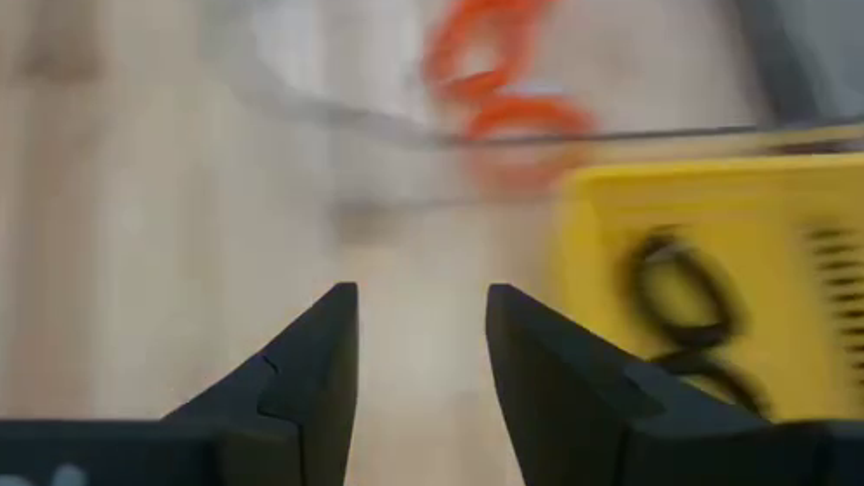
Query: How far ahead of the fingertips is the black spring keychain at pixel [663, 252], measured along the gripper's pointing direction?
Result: 121 mm.
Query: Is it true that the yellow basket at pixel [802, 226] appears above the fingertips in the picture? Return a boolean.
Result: True.
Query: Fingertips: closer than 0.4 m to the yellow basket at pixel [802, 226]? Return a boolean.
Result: True
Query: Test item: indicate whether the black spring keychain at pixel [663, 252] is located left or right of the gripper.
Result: Right.
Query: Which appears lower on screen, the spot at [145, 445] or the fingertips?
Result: The spot at [145, 445].
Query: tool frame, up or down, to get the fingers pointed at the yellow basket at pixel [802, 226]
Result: Down.
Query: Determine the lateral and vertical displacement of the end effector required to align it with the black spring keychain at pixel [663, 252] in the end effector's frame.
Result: Right: 114 mm, then down: 46 mm.
